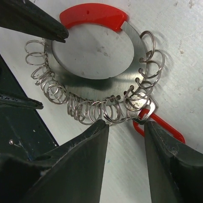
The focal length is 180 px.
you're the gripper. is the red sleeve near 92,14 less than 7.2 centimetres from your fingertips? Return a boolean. false
